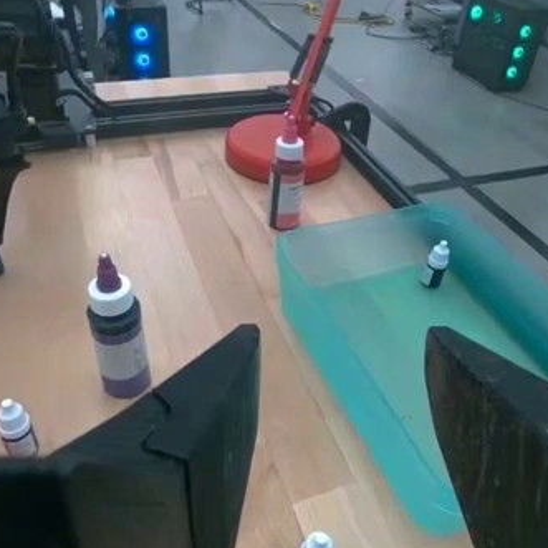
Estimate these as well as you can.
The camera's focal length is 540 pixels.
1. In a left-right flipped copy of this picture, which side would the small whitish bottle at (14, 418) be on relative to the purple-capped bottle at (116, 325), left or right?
Right.
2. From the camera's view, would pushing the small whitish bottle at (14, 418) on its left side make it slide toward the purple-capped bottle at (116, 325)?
Yes.
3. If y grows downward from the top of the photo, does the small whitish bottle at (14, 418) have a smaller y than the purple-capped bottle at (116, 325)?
No.
